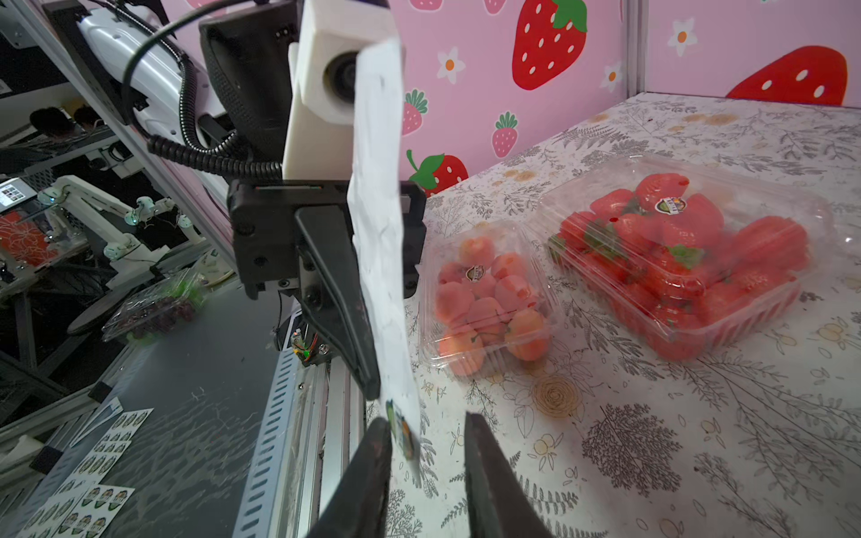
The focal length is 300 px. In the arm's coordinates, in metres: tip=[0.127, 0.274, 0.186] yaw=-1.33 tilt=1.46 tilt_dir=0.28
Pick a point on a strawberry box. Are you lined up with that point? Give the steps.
Strawberry box: pixel (675, 260)
Spot straight below the gripper: (427, 435)
Gap right in the image ≈ 0.179 m
Gap up in the image ≈ 0.158 m
Image right, in the arm's axes = (cos(yaw), sin(yaw)) = (cos(-1.33), sin(-1.33)) = (0.238, -0.971)
Image up, in the arm's axes = (-sin(yaw), cos(yaw)) = (0.971, 0.238)
Move = gap right · image right + gap up · image up = 0.179 · (0.238, -0.971) + 0.158 · (0.971, 0.238) = (0.196, -0.136) m
Target = tip + move = (0.127, 0.274) + (0.196, -0.136) = (0.323, 0.138) m
Length of the move = √(0.196² + (-0.136)²) = 0.239 m
Lined up (within 0.02 m)? 0.239 ≥ 0.02, so no
